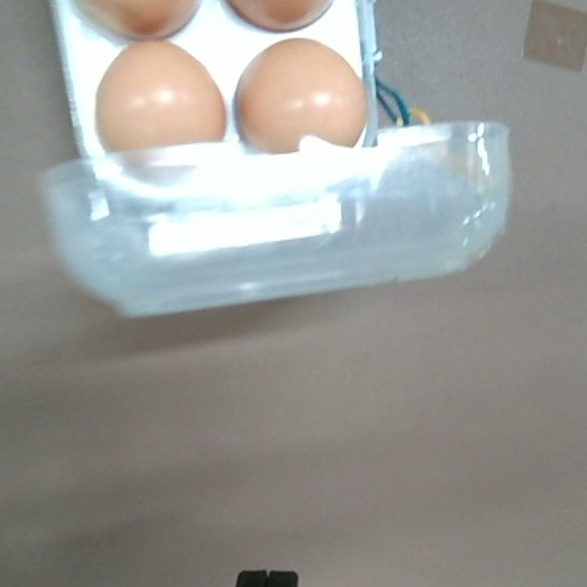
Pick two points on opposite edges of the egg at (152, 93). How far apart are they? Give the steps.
Physical span ≈ 3.7 cm
Edge pixels: (97, 99), (216, 87)
Apparent span = √((216 − 97)² + (99 − 87)²) = 120 px
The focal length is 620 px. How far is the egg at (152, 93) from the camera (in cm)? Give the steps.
Depth = focal length × physical span ÷ apparent span = 620 × 3.7 ÷ 120 = 19.1 cm
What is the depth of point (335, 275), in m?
0.19
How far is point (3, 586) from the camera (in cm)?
25.9
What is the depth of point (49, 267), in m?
0.23
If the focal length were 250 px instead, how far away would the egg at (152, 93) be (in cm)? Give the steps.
Depth = focal length × physical span ÷ apparent span = 250 × 3.7 ÷ 120 = 7.7 cm
